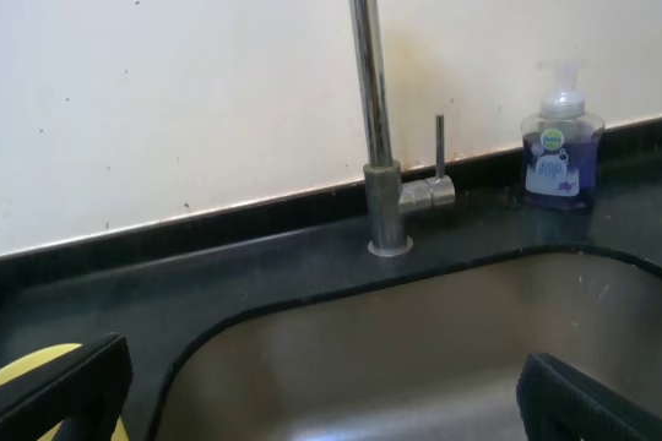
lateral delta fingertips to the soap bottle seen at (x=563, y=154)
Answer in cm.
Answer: 25.4 centimetres to the right
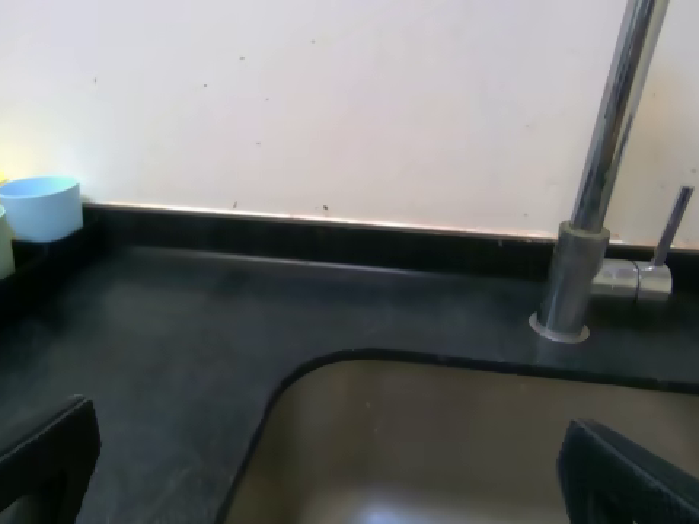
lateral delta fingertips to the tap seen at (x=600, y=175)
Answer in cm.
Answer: 19.5 centimetres to the right
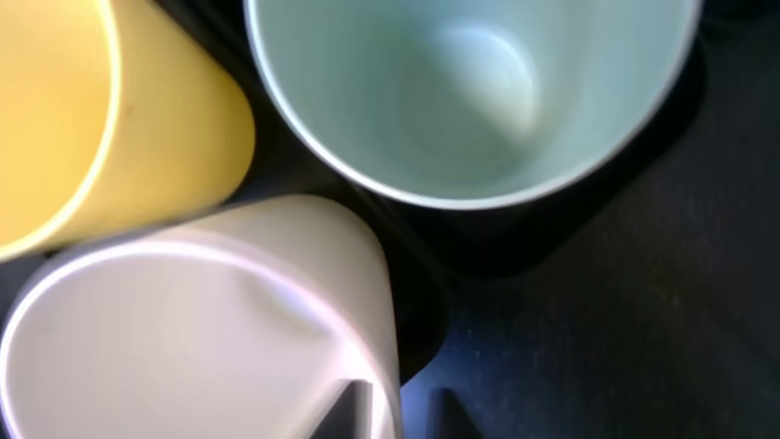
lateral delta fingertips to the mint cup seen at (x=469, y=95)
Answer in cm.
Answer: 2.4 centimetres to the right
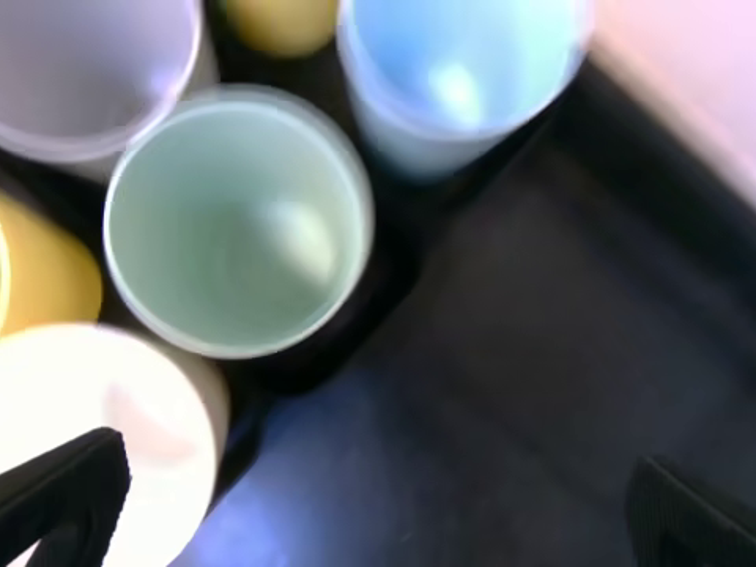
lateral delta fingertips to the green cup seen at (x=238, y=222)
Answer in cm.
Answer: 6.6 centimetres to the left
